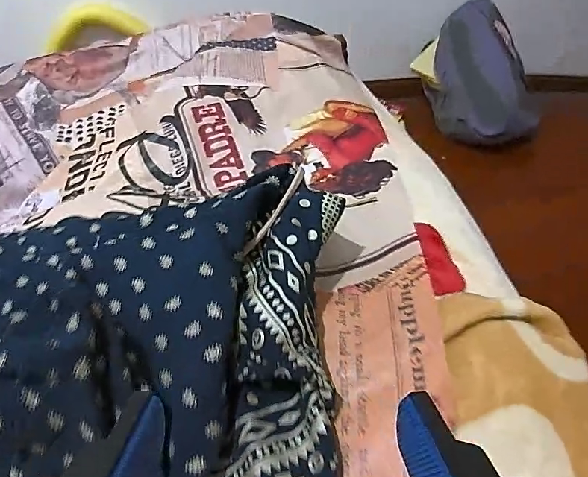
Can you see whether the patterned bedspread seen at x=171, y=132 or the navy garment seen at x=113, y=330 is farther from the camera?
patterned bedspread

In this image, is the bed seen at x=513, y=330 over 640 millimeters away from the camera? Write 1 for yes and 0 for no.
0

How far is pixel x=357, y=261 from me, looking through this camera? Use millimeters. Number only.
393

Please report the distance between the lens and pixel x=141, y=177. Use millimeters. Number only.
510

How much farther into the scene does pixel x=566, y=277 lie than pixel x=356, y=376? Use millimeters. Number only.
657

